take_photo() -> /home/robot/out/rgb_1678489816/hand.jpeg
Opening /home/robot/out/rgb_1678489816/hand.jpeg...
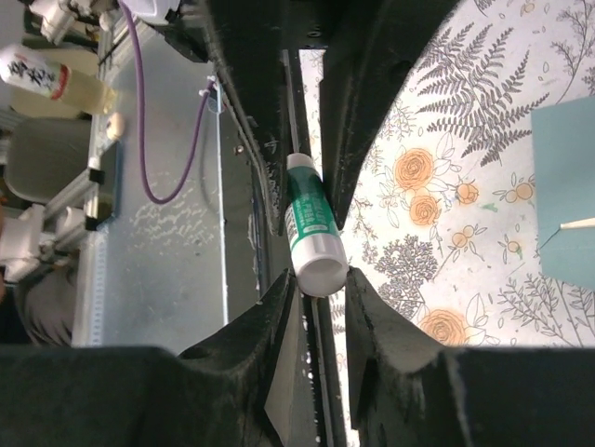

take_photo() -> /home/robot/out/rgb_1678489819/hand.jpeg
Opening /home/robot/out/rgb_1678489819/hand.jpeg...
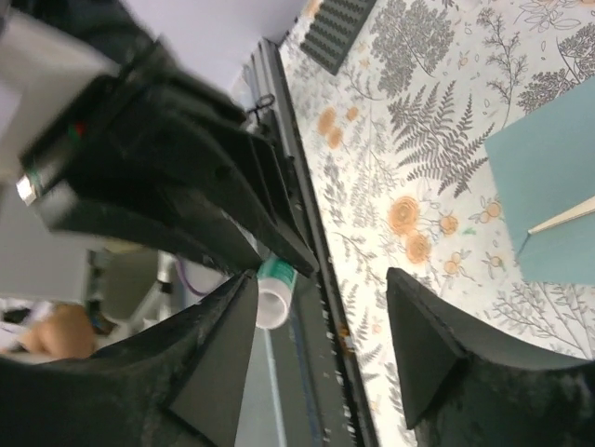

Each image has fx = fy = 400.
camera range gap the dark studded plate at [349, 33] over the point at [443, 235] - 18.8 cm
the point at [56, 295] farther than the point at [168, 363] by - 212.7 cm
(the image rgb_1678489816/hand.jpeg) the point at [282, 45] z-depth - 10.8 cm
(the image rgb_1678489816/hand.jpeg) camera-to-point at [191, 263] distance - 56.4 cm
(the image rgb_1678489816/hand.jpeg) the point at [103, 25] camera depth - 102.4 cm
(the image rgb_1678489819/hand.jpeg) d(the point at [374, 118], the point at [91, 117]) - 37.5 cm
